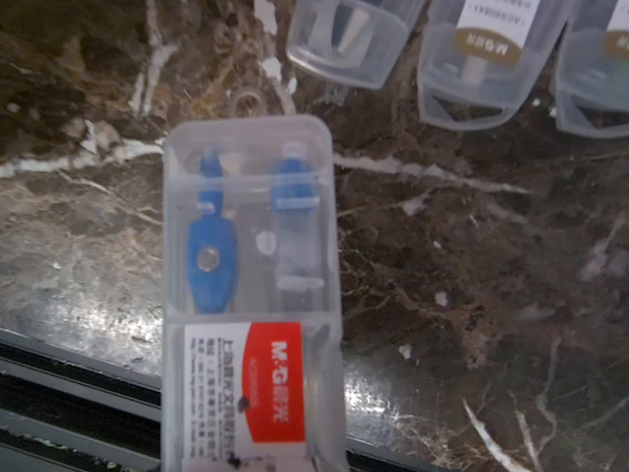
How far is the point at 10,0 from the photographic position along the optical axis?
15.8 centimetres

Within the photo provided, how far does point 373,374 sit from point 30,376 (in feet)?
0.55

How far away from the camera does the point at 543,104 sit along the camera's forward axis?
17.4 cm

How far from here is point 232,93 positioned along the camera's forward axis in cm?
16.6

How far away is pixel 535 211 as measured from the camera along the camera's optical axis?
6.91 inches

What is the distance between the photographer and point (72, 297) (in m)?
0.16

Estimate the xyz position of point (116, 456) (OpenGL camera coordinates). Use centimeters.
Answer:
(-9.6, -10.0, -16.6)

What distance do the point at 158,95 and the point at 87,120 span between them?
1.37 inches

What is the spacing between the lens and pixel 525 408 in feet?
0.59

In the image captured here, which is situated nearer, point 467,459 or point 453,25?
point 453,25

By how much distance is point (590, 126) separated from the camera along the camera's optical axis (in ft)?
0.54

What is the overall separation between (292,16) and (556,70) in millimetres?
102

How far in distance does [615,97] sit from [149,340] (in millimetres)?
206

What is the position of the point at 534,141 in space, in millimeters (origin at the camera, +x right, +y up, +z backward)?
(87, 35, -174)

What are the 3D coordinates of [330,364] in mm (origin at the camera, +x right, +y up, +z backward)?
(3, -25, -78)

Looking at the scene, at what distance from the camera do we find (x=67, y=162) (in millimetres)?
162

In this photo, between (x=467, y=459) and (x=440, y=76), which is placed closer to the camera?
(x=440, y=76)

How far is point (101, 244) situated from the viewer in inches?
6.46

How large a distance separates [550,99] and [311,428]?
16.3cm

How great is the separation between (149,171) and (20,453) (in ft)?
0.48
